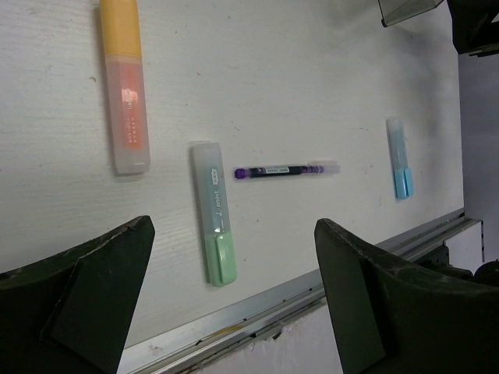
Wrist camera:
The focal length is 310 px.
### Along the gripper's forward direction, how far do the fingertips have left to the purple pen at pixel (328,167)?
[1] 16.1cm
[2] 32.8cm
[1]

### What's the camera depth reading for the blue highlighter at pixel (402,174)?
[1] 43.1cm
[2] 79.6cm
[1]

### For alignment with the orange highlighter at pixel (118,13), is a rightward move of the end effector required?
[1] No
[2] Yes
[1]

